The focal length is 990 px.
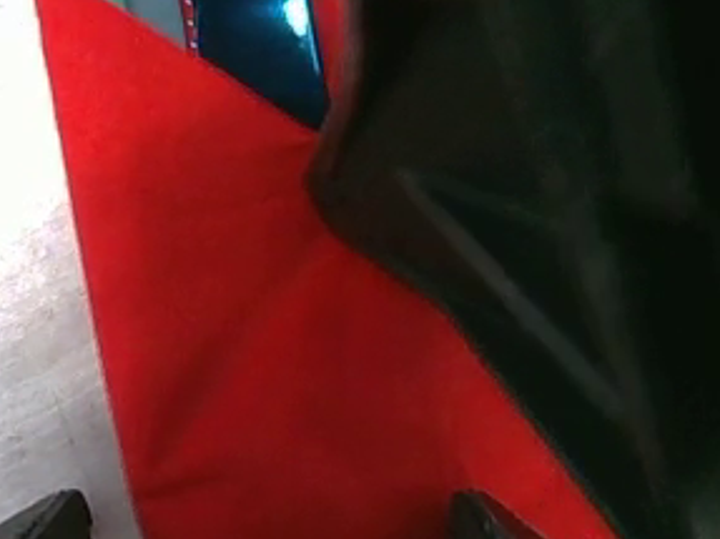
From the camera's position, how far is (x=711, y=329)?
0.240 feet

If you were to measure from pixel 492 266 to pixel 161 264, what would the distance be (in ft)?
0.155

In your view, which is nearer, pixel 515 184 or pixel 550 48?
pixel 550 48

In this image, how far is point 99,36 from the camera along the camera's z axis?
14.0cm

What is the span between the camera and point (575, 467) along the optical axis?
0.105 m

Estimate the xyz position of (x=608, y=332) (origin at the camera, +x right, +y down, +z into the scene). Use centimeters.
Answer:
(1.8, 0.5, 7.5)

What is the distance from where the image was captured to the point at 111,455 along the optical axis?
0.149 meters

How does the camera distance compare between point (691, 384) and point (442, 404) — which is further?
point (442, 404)

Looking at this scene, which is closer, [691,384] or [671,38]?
[671,38]

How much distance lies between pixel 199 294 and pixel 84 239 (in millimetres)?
18

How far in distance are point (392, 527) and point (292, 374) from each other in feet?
0.089

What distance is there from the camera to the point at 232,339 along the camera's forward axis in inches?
5.34

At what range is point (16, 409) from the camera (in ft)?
0.475

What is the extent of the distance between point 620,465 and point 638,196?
4.4 cm

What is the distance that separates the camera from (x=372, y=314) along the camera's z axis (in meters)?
0.141

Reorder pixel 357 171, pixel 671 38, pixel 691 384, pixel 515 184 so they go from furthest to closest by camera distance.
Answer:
pixel 357 171 > pixel 515 184 > pixel 691 384 > pixel 671 38

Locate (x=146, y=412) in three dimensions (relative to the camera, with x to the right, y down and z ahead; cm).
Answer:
(-2.9, 2.0, 13.4)

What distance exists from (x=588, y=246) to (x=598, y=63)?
0.015 metres

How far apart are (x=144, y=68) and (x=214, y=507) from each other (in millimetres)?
62

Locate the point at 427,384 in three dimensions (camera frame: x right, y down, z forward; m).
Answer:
(0.010, 0.017, 0.141)

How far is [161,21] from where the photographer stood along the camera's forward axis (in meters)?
0.145

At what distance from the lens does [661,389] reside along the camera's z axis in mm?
76

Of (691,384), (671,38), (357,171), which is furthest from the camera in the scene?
(357,171)
